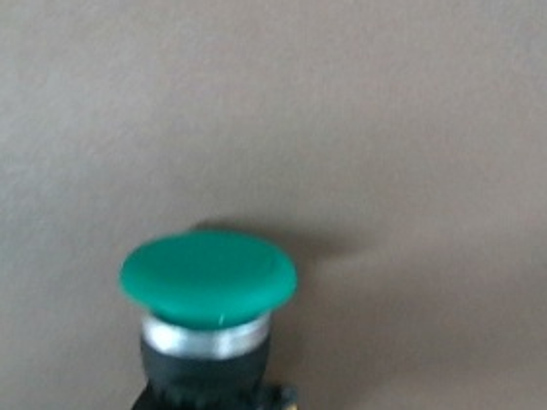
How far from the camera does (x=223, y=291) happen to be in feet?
0.533

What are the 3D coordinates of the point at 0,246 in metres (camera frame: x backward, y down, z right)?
(-0.199, 0.011, -0.070)

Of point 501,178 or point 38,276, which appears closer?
point 501,178

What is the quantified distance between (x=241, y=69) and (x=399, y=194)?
1.86 inches

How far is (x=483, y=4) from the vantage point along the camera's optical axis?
163 millimetres

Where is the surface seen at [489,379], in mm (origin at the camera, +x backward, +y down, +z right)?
(-182, 42, 52)

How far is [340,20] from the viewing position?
0.170 meters

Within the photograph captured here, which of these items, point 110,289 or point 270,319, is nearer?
point 270,319

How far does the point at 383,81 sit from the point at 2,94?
94 mm

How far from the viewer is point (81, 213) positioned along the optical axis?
193mm

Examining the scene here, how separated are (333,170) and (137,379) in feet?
0.252

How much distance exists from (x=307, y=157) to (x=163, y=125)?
3.6cm

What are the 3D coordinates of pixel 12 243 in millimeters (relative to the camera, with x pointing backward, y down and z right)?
(-198, 10, -67)

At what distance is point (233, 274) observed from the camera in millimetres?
166

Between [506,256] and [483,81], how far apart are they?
41mm

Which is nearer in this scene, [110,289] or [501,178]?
[501,178]

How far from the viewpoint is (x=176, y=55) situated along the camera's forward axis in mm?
179

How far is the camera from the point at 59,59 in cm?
18.4

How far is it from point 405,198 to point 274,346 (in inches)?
2.00

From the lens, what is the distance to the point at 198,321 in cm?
16.3

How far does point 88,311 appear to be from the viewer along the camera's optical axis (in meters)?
0.199
